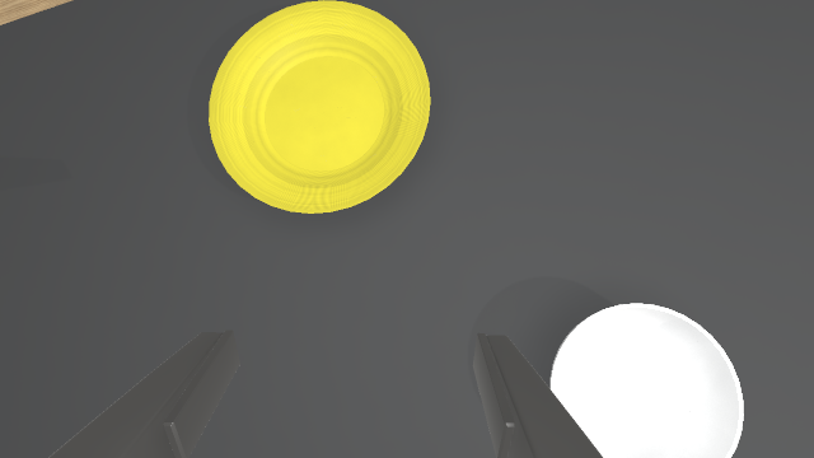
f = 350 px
Operator: By how much, and which way, is the plate @ column 319, row 107 off to the side of the gripper (meters)?
Robot: left 0.065 m
Operator: tool tip to the bowl @ column 649, row 384, in tool frame
Give it in meters.
Robot: right 0.218 m, then down 0.165 m, then forward 0.130 m
Operator: How far is the fingertip position from the surface at column 146, row 288 (meters)?
Robot: 0.331 m
Operator: What forward distance along the gripper's axis separates the fingertips from the plate @ column 319, row 107 (meters)?
Robot: 0.284 m
Operator: Can you tell me the distance from the gripper's fingers to the surface at column 784, row 153 (meters)?
Robot: 0.422 m
Operator: Compute the distance along the gripper's forward axis from the finger tips to the surface at column 737, row 166. Give it in meters.
Robot: 0.224 m
